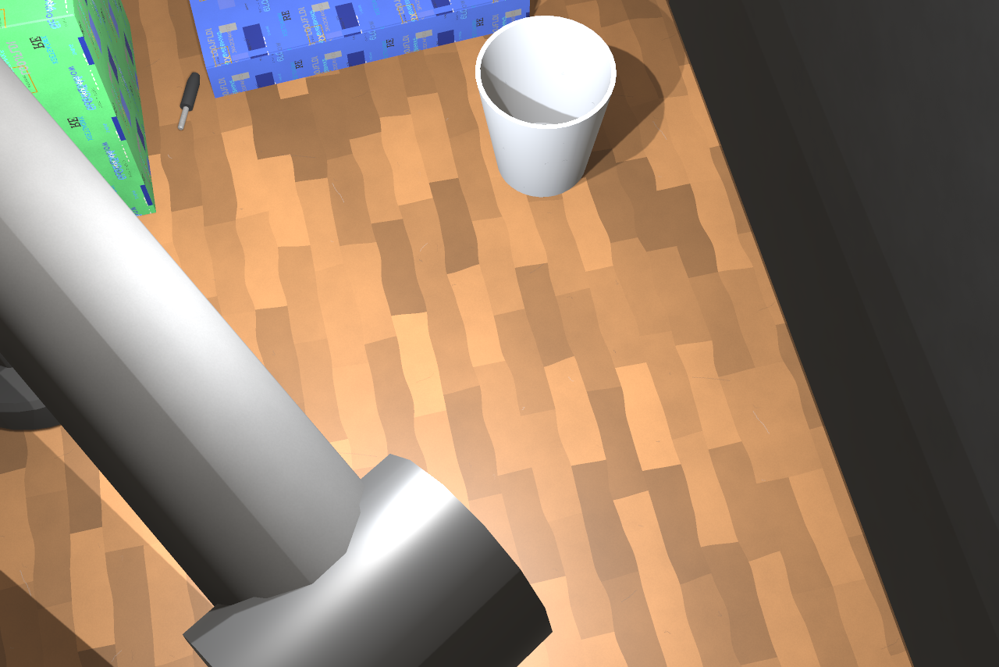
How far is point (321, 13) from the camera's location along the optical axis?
95.9cm

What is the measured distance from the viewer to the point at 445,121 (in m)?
0.958

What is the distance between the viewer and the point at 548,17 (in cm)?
87.7

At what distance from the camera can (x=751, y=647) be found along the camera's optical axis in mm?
790

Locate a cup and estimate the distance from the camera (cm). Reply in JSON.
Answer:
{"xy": [544, 91], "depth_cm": 92.8}

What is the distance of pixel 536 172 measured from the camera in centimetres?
89.4

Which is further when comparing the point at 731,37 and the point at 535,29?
the point at 731,37

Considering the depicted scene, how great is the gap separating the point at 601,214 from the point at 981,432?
1.149 ft

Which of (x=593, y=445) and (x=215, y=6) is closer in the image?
(x=593, y=445)

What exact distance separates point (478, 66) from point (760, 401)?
0.893 feet

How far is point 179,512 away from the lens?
0.529 meters

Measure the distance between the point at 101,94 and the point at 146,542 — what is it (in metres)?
0.265

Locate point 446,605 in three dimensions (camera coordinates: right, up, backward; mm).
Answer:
(-20, -102, -520)

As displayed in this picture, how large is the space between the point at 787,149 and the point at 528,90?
48.5 cm

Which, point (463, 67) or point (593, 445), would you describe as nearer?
point (593, 445)

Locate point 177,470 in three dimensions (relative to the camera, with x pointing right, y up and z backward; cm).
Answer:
(-12.2, -5.2, -52.5)

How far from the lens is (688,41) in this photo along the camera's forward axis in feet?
5.222

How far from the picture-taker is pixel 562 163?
0.886 meters
